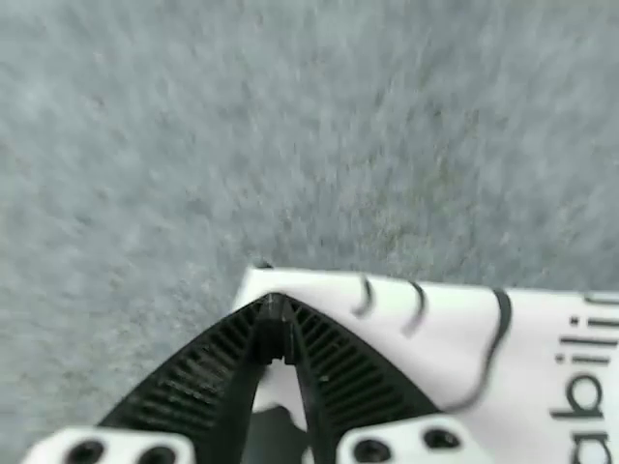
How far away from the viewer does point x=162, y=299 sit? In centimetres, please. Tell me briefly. Measured from the camera, point x=162, y=299 is 14.2 cm away.
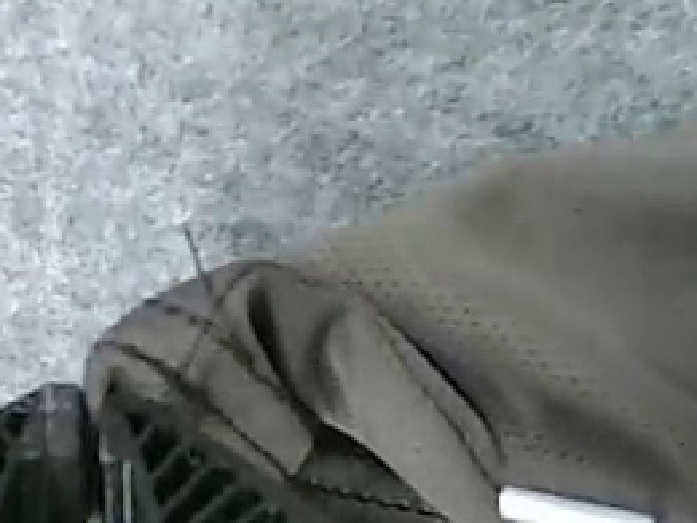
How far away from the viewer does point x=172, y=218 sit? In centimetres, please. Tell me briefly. Measured from the camera, point x=172, y=218 is 15.9 cm away.
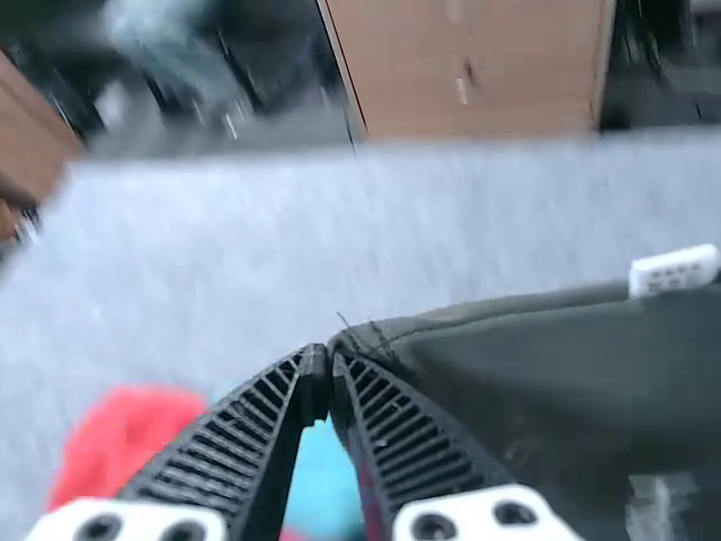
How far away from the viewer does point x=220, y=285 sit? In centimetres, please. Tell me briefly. Measured from the camera, point x=220, y=285 is 36.5 cm away.
